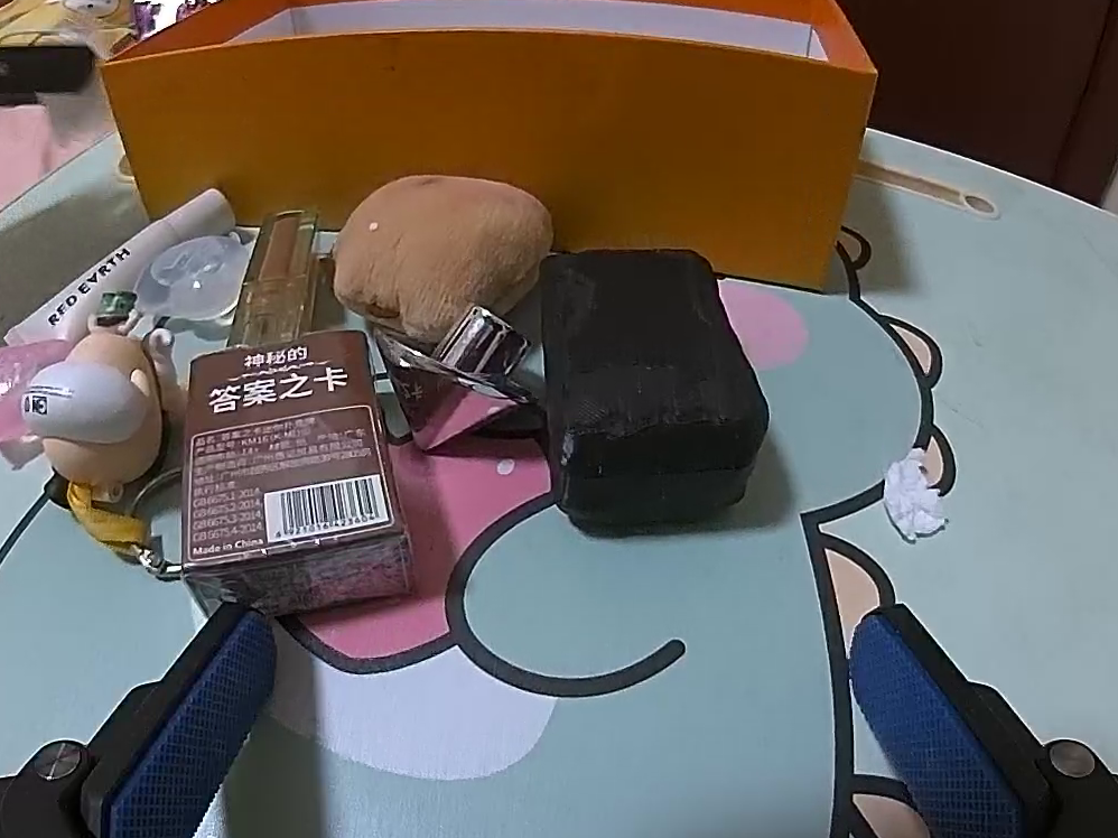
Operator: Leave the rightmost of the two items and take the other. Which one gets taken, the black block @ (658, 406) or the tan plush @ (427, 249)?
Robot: The tan plush
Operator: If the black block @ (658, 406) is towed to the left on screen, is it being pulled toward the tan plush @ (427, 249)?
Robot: Yes
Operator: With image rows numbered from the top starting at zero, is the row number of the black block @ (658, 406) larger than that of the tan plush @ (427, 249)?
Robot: Yes
